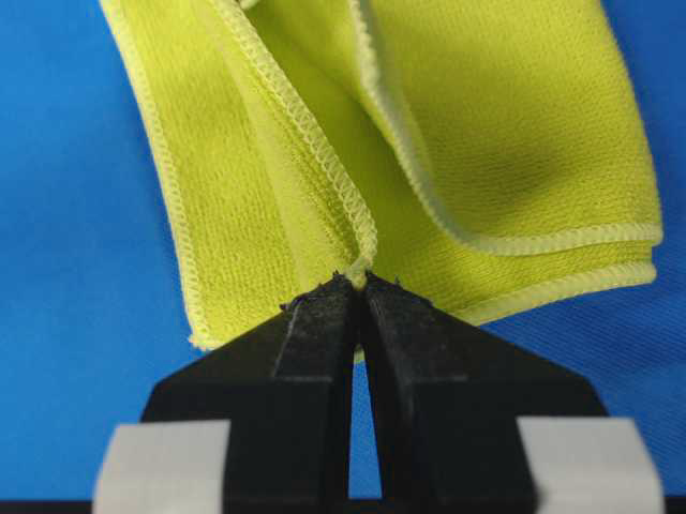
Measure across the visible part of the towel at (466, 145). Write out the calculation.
Real span ≈ 13.9 cm
Opposite edges: (158, 174), (642, 129)
Apparent span = √((642 − 158)² + (174 − 129)²) = 486 px
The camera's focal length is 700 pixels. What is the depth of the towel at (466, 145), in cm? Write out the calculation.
Distance = focal length × real span ÷ apparent span = 700 × 13.9 ÷ 486 = 20.0 cm
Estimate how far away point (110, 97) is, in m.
0.250
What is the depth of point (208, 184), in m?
0.205
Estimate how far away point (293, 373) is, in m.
0.092
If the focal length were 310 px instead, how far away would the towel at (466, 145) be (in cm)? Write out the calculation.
Distance = focal length × real span ÷ apparent span = 310 × 13.9 ÷ 486 = 8.9 cm
